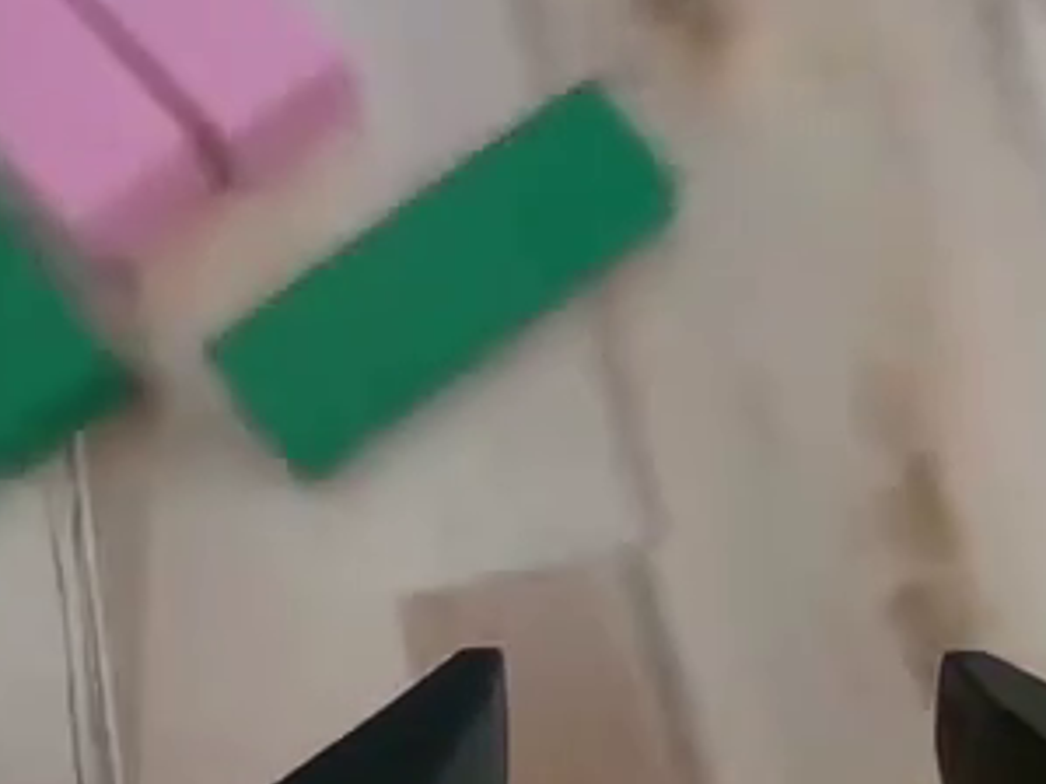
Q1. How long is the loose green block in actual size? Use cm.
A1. 7.3

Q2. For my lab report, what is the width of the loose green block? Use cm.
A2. 2.7

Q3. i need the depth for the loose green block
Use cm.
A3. 17.1

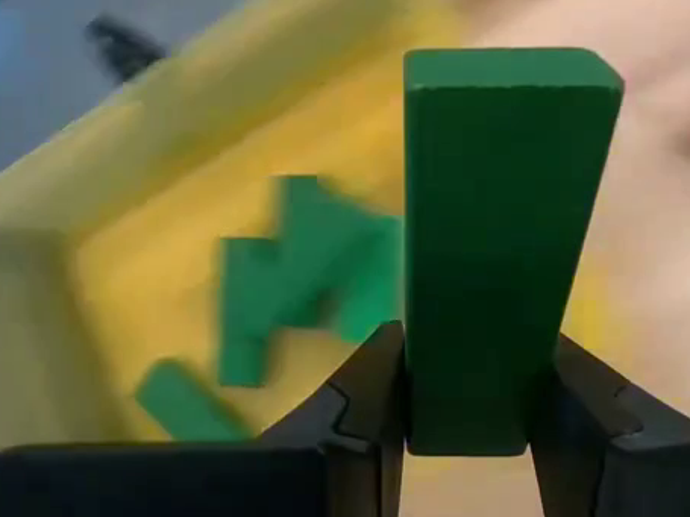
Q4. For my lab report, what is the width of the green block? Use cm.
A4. 2.4

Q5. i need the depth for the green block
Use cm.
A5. 6.6

